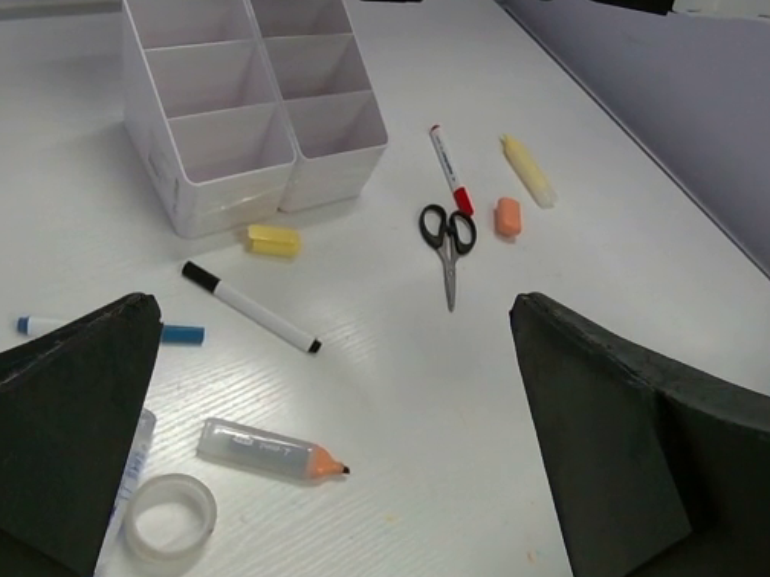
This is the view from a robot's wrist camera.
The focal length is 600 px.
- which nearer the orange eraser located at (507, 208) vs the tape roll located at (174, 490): the tape roll
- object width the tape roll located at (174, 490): 2.0in
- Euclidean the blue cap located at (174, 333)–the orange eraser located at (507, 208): 13.9in
